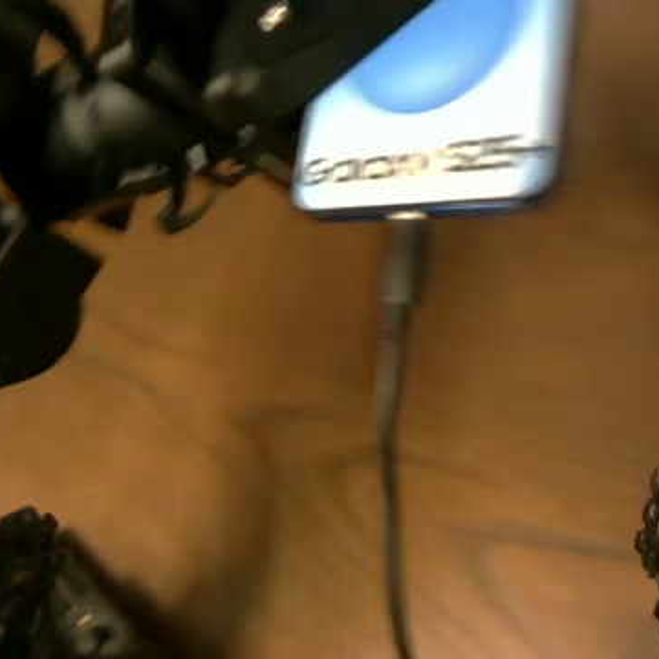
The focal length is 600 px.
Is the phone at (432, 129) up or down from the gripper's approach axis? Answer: up
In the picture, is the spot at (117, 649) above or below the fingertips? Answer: below
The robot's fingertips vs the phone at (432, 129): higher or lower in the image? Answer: lower
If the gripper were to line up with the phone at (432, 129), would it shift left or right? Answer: right
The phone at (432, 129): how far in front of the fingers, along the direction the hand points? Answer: 8.8cm
